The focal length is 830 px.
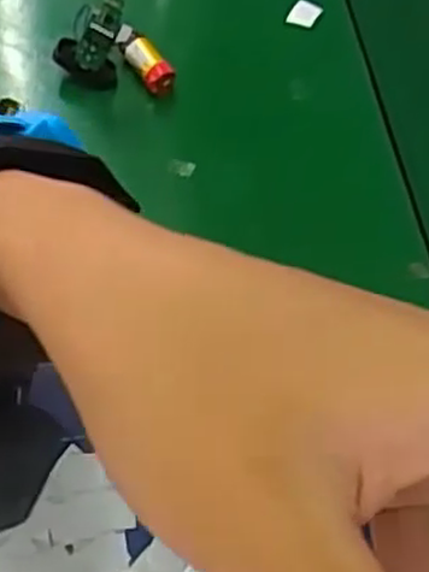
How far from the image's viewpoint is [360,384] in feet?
0.450

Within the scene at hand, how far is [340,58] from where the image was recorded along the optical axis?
464 mm

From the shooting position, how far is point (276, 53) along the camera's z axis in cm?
47.1

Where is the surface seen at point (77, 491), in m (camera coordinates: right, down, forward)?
(-0.054, 0.081, 0.320)

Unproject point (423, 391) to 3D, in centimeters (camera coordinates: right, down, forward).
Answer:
(3.4, 1.7, 13.3)

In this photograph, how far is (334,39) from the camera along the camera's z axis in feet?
1.546

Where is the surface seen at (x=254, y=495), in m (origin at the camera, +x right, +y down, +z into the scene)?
(0.007, 0.034, 0.133)

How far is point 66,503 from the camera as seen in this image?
31.6 centimetres

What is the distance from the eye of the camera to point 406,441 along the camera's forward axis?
0.432 ft

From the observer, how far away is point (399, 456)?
133 millimetres

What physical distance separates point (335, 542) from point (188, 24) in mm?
410

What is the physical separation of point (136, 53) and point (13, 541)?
0.255 m

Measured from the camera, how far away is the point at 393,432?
133 millimetres

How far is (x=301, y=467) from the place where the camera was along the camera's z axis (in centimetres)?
13.5
